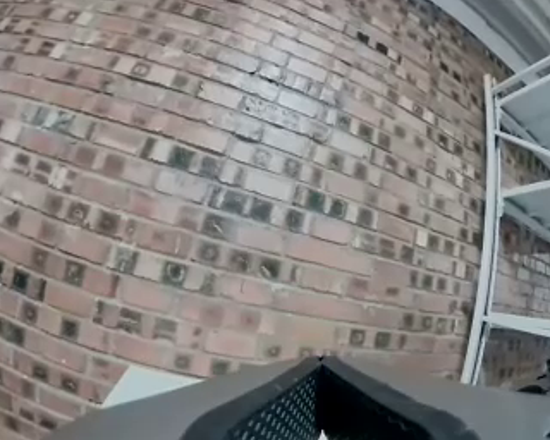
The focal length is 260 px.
Question: Can you tell if the spot at pixel (501, 380) is closer to the camera than the spot at pixel (349, 318)?
Answer: no

Question: Order the spot at pixel (98, 260) and the spot at pixel (459, 368) by distance to the camera: which is closest?
Answer: the spot at pixel (98, 260)

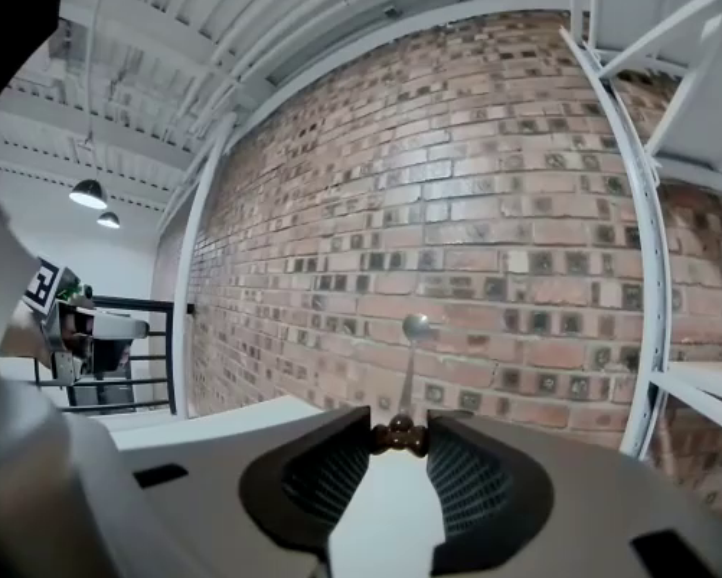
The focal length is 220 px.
Question: Order the spot at pixel (299, 349) and the spot at pixel (556, 296) by distance to the camera: which is closest?
Answer: the spot at pixel (556, 296)

